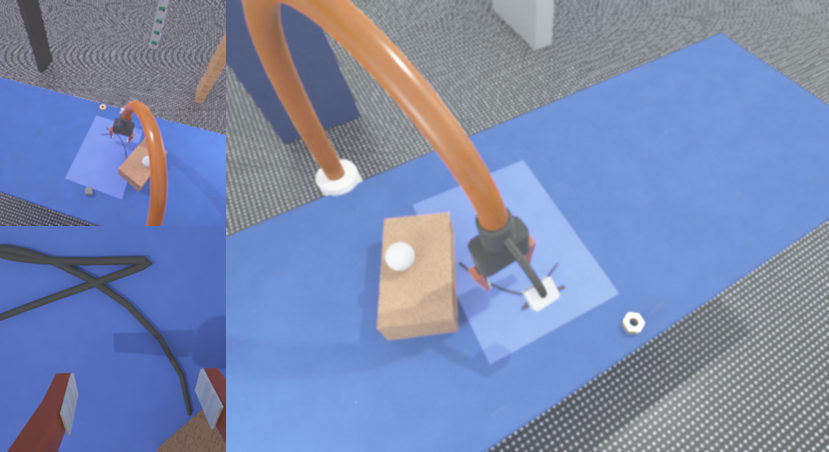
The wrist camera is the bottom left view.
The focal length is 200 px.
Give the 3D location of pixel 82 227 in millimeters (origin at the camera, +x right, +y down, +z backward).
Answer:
(-18, -66, -118)

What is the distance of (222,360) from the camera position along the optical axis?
0.539 feet

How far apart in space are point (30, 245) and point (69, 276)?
2.9 centimetres

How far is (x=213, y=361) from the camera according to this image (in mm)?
166

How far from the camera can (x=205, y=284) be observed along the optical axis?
0.425 ft

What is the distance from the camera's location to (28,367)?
0.188m

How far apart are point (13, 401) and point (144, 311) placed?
0.171m

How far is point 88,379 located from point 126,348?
0.174 ft

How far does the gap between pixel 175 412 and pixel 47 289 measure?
0.173m

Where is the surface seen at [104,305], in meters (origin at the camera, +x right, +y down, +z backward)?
(-0.006, -0.025, -0.145)

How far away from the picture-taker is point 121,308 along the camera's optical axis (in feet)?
0.478

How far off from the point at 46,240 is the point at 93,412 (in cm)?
17.2

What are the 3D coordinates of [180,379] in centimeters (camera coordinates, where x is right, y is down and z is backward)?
(6.1, 3.6, -17.4)

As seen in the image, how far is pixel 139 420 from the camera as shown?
0.223 meters

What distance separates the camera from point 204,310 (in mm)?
140

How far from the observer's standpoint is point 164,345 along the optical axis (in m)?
0.155

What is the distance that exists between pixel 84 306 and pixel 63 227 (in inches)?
2.01

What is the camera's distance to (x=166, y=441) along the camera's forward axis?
0.240m
